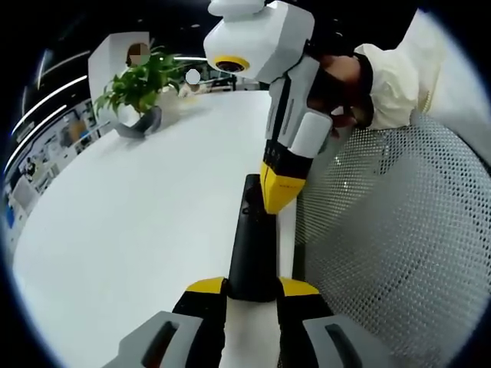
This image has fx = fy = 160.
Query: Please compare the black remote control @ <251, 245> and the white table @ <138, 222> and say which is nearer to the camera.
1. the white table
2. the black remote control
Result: 2
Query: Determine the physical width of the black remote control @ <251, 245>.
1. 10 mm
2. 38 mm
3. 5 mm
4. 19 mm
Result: 2
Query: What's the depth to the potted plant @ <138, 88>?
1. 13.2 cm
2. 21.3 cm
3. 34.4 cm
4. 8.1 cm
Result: 3
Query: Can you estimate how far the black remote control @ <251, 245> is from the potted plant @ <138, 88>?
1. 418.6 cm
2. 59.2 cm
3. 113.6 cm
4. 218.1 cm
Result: 2
